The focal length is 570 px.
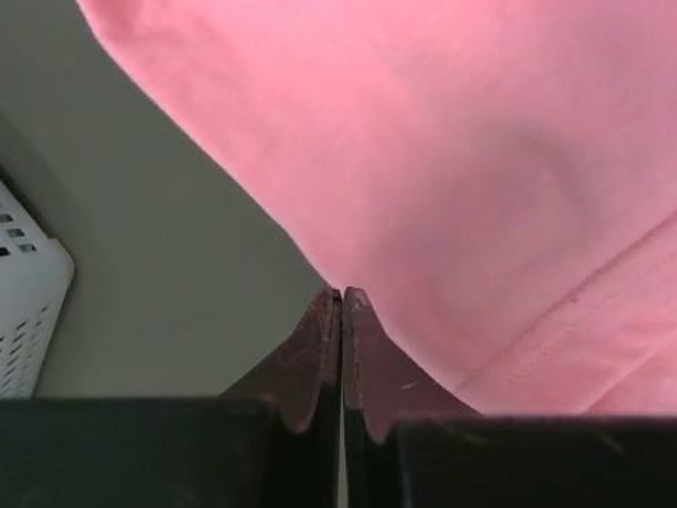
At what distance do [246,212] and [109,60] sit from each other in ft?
0.300

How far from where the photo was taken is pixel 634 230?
0.128 m

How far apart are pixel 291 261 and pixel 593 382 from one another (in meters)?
0.110

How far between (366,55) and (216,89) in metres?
0.049

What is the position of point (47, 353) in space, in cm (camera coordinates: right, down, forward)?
(-17.2, 5.9, 33.5)

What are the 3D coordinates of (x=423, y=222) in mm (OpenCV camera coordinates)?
(23, -9, 157)

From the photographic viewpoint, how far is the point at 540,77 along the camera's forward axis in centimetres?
13.6

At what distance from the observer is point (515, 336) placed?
149mm

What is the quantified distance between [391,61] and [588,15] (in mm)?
50

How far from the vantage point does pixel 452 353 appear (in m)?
0.160

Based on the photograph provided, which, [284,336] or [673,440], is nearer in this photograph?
[673,440]

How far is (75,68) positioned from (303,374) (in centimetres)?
21.7

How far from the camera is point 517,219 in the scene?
0.473ft

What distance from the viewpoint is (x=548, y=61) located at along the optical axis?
13.5cm

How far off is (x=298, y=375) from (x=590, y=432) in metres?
0.060

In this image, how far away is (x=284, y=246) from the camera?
211 millimetres

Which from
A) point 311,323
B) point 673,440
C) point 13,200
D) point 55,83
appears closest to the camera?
point 673,440

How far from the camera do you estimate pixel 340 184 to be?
0.537 feet

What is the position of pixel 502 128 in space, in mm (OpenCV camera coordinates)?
(42, -32, 144)

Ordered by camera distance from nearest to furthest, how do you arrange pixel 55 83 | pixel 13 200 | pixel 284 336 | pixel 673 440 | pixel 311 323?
pixel 673 440 < pixel 311 323 < pixel 284 336 < pixel 55 83 < pixel 13 200

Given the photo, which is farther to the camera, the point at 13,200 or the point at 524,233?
the point at 13,200

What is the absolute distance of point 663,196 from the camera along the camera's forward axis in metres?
0.125
